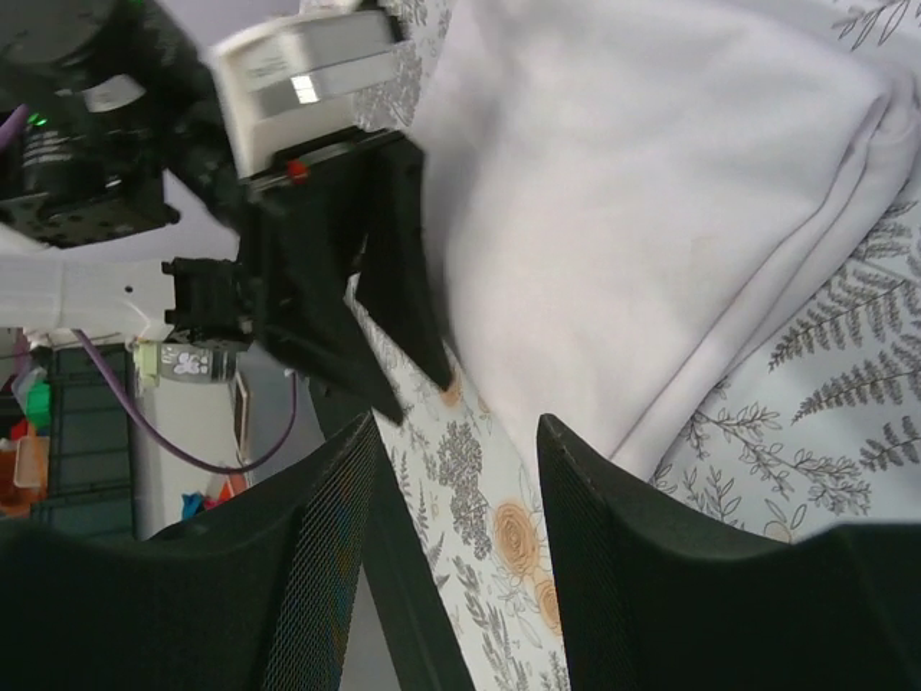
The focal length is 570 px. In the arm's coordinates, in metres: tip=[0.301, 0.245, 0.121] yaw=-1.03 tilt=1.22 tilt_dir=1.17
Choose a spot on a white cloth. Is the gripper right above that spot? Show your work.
White cloth: at (656, 172)
Going straight down, the gripper lands at: (709, 402)
Gap right in the picture ≈ -0.021 m
Gap up in the picture ≈ 0.089 m
Picture right, in the arm's axes = (cos(yaw), sin(yaw)) = (cos(-1.03), sin(-1.03)) = (0.515, -0.857)
Picture up, in the arm's axes = (-sin(yaw), cos(yaw)) = (0.857, 0.515)
Move = gap right · picture right + gap up · picture up = -0.021 · (0.515, -0.857) + 0.089 · (0.857, 0.515) = (0.065, 0.064) m
Goal = tip + move = (0.301, 0.245) + (0.065, 0.064) = (0.366, 0.309) m
Length of the move = √(0.065² + 0.064²) = 0.091 m
Lined up (within 0.02 m)? 0.091 ≥ 0.02, so no
